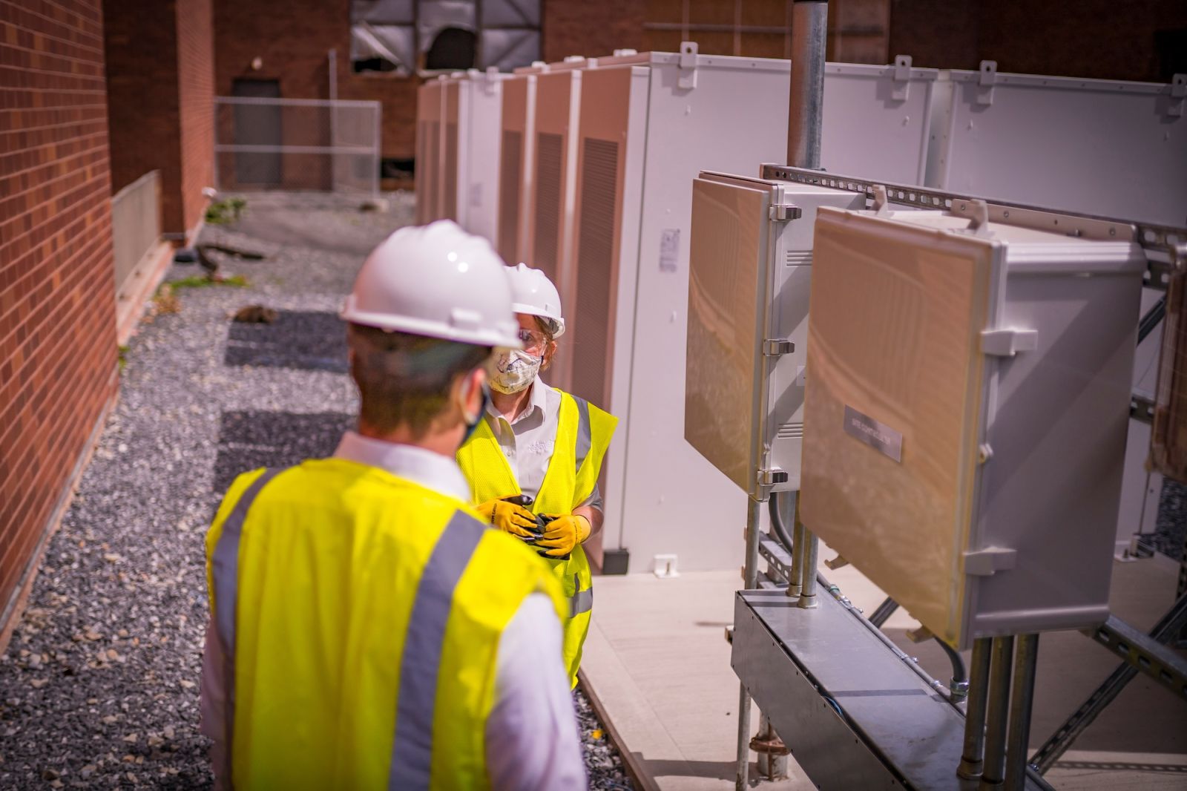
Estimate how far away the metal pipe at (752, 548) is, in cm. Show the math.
Edge pixels: (754, 498), (748, 589)
Actual size ~ 28.3 cm
Apparent size = sqrt((754 - 748)**2 + (589 - 498)**2) = 91 px
Focal length ~ 1180 px
Distance = focal length * actual size / apparent size = 1180 * 28.3 / 91 = 367.0 cm
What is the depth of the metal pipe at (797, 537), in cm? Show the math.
Edge pixels: (799, 491), (791, 597)
Actual size ~ 30.8 cm
Apparent size = sqrt((799 - 791)**2 + (597 - 491)**2) = 106 px
Distance = focal length * actual size / apparent size = 1180 * 30.8 / 106 = 342.9 cm
